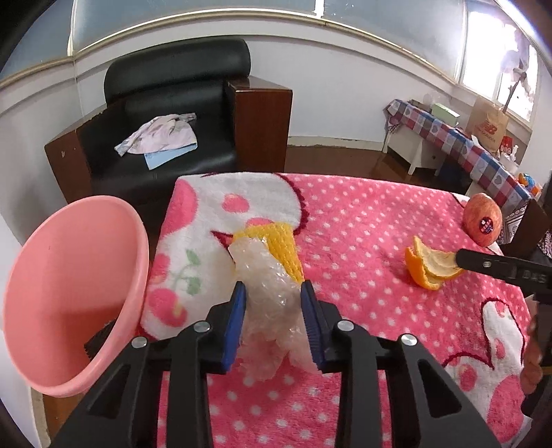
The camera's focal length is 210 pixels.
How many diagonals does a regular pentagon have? Five diagonals
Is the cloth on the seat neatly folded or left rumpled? Left rumpled
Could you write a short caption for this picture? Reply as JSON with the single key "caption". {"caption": "Robot grippers working over a pink patterned cloth in a room with a curved wall"}
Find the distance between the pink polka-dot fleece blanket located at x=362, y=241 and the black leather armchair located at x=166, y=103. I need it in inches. 41.9
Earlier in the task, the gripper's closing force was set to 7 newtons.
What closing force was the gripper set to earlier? The gripper's closing force was set to 7 newtons.
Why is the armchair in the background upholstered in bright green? The armchair isn't green; it is black.
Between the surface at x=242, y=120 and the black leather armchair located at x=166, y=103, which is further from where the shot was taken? black leather armchair located at x=166, y=103
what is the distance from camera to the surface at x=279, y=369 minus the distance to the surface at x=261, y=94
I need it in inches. -16.0
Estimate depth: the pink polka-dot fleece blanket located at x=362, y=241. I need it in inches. 8.3
